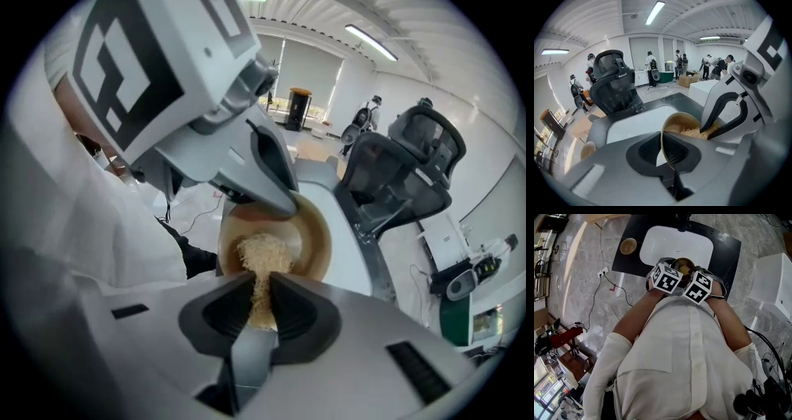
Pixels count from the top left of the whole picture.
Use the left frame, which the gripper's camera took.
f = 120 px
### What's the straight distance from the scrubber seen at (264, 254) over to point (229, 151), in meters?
0.090

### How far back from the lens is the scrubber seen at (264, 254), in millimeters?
109

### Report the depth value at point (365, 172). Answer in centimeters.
40.9

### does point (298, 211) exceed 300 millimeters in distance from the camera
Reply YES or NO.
NO

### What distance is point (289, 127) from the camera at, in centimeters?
294.8

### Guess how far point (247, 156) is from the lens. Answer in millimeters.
91

